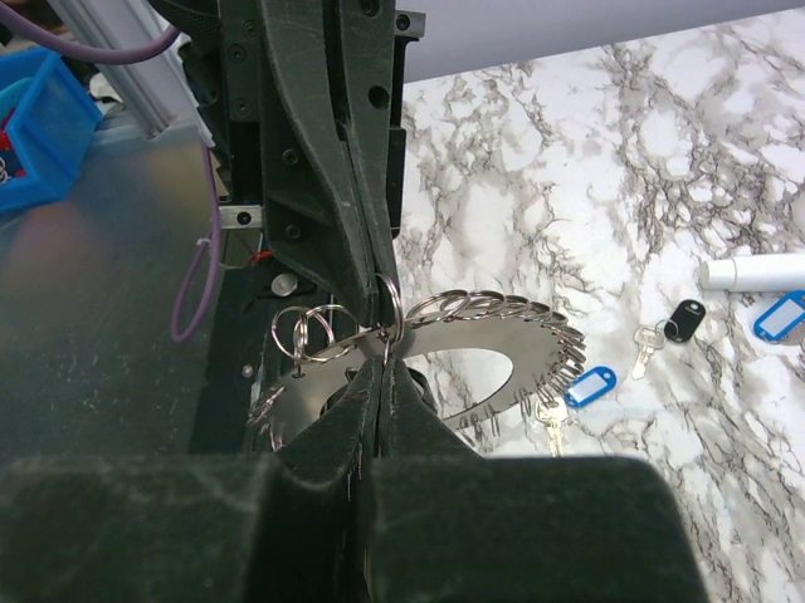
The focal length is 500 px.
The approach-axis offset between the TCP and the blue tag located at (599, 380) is 0.134 meters.
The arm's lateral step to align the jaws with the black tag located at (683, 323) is 0.246 meters right.
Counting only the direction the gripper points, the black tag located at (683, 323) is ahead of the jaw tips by 0.175 meters.
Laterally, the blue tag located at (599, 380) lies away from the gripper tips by 0.168 meters right.
